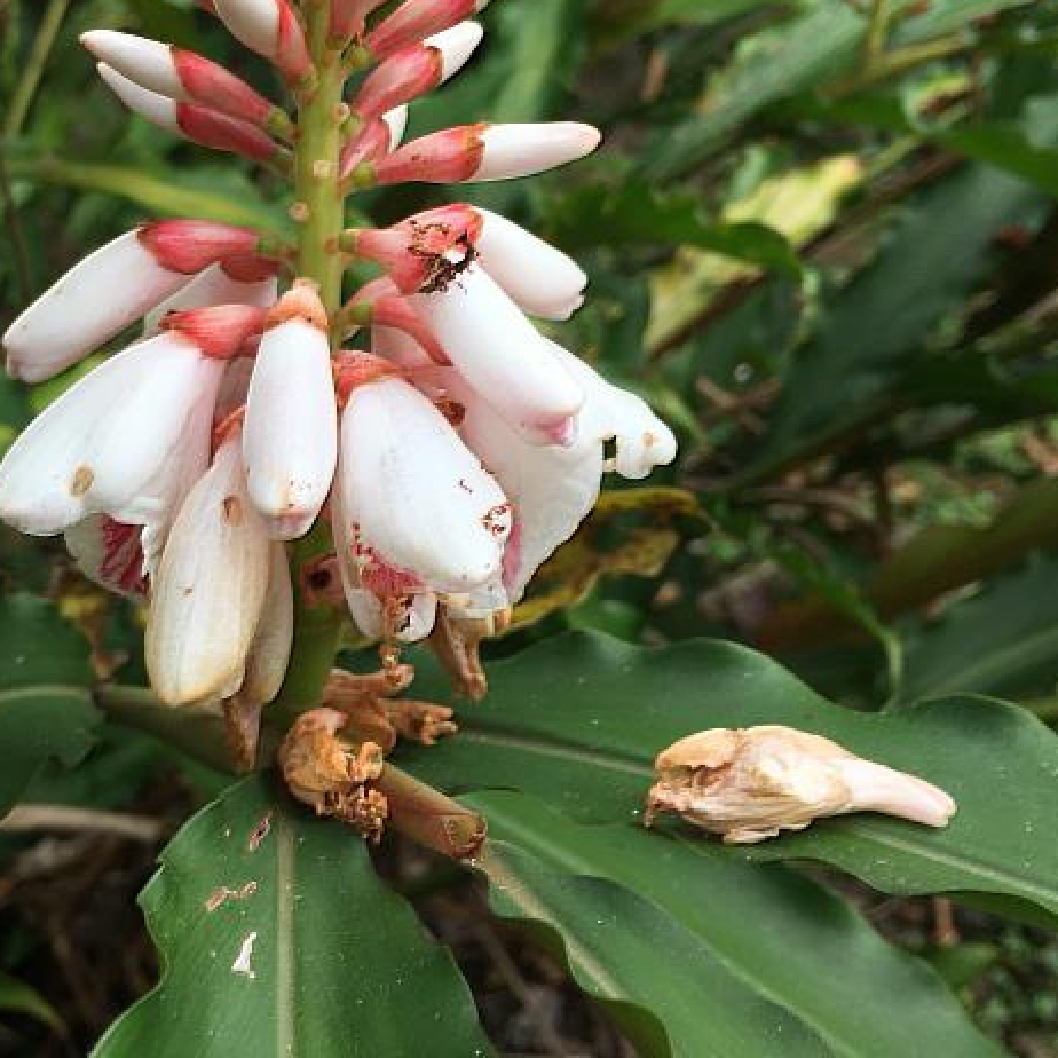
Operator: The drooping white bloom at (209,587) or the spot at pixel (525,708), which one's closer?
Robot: the drooping white bloom at (209,587)
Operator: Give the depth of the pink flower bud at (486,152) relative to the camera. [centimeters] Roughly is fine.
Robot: approximately 31 centimeters
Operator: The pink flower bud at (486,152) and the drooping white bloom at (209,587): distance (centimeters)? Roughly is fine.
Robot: approximately 9 centimeters
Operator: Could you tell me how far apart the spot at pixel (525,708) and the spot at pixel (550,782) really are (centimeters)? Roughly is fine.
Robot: approximately 2 centimeters
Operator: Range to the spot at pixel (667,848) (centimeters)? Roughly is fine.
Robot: approximately 32 centimeters
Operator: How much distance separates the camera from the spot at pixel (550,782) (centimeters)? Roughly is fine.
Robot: approximately 34 centimeters
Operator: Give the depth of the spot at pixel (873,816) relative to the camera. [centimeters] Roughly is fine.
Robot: approximately 32 centimeters
